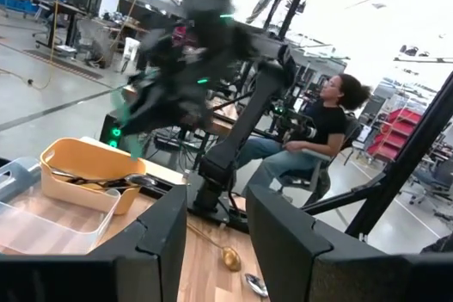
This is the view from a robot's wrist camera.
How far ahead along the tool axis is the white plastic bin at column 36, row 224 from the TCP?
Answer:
0.240 m.
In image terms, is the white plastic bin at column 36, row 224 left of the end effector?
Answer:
Yes.
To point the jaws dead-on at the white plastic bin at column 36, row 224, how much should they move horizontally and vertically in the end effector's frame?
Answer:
Left: 0.239 m; down: 0.183 m.
